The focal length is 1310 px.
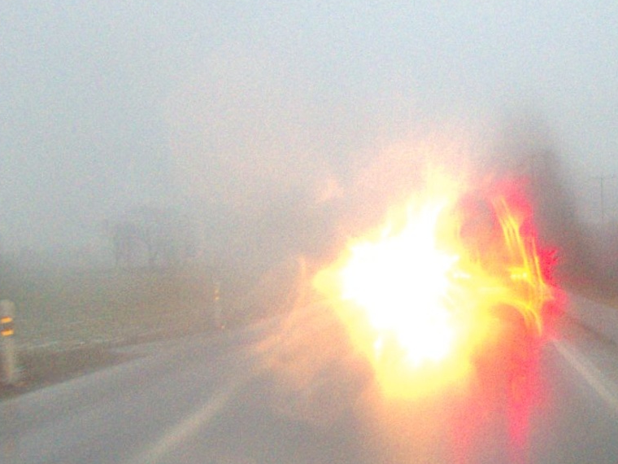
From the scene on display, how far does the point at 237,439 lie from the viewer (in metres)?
10.3

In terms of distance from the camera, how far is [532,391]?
24.0 metres

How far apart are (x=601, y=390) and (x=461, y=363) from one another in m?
9.21

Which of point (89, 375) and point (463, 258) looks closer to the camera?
point (89, 375)

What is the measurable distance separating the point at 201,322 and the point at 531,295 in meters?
9.94

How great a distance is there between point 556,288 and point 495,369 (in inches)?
72.5

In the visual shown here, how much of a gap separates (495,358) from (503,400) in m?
0.74

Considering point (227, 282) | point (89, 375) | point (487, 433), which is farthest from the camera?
point (227, 282)

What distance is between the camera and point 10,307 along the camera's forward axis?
1799 centimetres

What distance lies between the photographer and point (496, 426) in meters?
23.9

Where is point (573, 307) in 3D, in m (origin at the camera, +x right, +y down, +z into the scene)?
(4.89, 1.33, 23.98)

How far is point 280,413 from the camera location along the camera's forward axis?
13.1m

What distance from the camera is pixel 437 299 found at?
2424 centimetres

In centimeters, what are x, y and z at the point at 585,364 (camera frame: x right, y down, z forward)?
(390, 179, 1830)

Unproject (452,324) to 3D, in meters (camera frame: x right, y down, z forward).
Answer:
(2.63, 1.62, 24.12)

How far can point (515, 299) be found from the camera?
78.5ft

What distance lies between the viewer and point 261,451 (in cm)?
1045

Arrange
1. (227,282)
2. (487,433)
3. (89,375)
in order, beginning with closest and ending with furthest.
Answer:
(89,375), (487,433), (227,282)

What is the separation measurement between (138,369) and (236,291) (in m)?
11.3

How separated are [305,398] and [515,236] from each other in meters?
10.5

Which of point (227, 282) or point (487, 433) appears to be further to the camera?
point (227, 282)

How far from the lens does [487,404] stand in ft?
78.5
